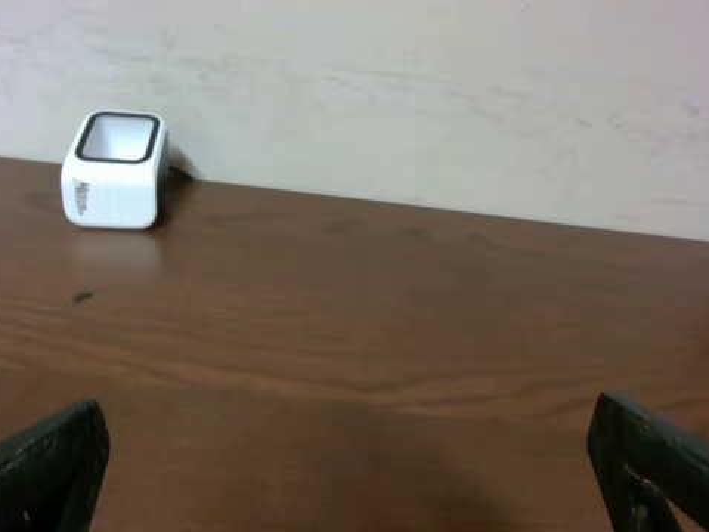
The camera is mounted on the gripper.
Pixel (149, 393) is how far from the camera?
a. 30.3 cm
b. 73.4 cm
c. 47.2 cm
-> a. 30.3 cm
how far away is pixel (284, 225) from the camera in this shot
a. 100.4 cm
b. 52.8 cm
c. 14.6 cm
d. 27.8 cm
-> b. 52.8 cm
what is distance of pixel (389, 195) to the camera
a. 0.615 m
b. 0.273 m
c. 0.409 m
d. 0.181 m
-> a. 0.615 m
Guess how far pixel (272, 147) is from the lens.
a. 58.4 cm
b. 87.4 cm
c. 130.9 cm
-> a. 58.4 cm
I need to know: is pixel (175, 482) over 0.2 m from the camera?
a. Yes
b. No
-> a. Yes
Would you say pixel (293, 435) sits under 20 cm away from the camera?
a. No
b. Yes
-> a. No
